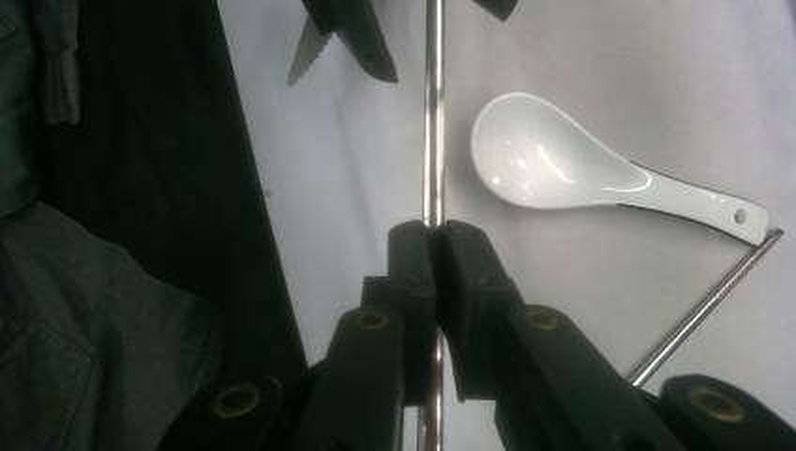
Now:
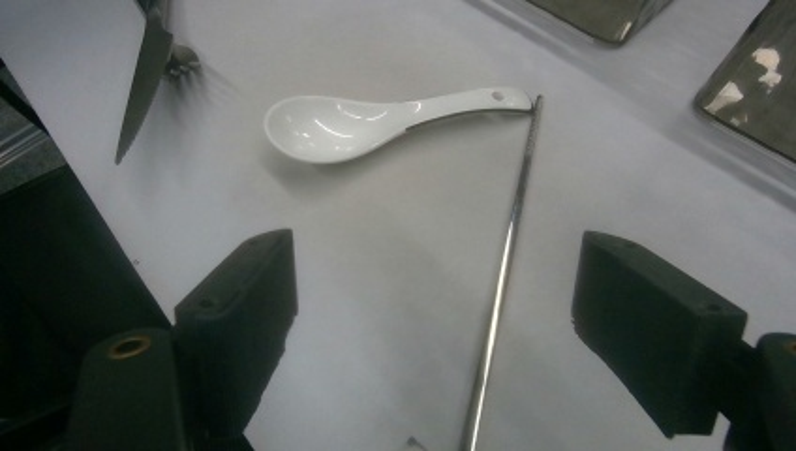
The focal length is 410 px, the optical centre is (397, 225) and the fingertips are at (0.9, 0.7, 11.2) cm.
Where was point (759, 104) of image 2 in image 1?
out of view
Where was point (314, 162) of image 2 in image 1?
[495, 193]
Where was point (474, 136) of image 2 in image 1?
[676, 237]
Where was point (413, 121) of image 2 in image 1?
[631, 199]
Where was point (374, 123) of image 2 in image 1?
[584, 170]
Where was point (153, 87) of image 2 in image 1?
out of view
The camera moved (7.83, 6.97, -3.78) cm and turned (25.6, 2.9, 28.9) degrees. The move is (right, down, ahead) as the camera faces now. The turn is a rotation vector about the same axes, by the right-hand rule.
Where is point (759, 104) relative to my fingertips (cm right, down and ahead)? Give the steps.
In image 1: out of view, so can't triangulate
Depth by eye ~ 18.2 cm
Right of the camera ~ 16.2 cm
Down from the camera ~ -5.5 cm
From the fingertips = (right, down, depth) - fingertips = (16.2, -5.5, 18.2) - (0.9, 0.7, 11.2) = (15.3, -6.2, 7.0) cm
Between the fingers? no
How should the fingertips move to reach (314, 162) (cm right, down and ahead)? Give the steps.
In image 1: (495, 193)
Lens distortion: small
With the camera's turn undone = (495, 193) rotated by (-25.6, -2.9, -28.9) degrees = (496, 333)
Parallax in x = 496 - 314 = 182 px
Pixels from centre = 496 - 397 = 99 px
Depth = (focal length * move right - pixels from centre * move ahead) / parallax = (410 * 7.83 - 99 * (-3.78)) / 182 = (3210.3 - (-374.22)) / 182 = 3584.52 / 182 = 19.7 cm
Right of the camera = (x - centre x) * depth / focal length = (314 - 397) * 19.7 / 410 = -4.0 cm
Down from the camera = (y - centre y) * depth / focal length = (162 - 225) * 19.7 / 410 = -3.0 cm
From the fingertips = (right, down, depth) - fingertips = (-4.0, -3.0, 19.7) - (0.9, 0.7, 11.2) = (-4.9, -3.7, 8.5) cm
Between the fingers? no
